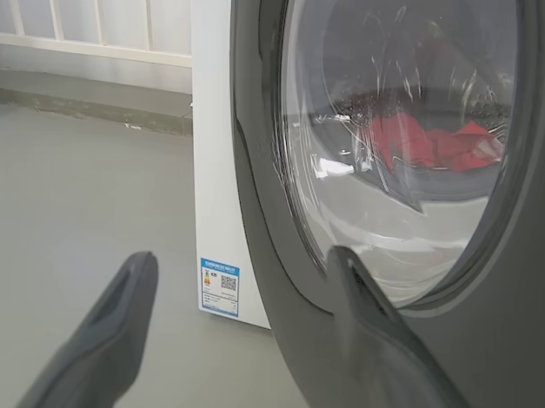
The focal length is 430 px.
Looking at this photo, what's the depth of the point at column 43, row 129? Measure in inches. 49 in.
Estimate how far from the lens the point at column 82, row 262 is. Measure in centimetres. 78 cm.
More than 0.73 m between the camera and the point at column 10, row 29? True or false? True.
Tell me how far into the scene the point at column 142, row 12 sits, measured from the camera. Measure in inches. 46 in.
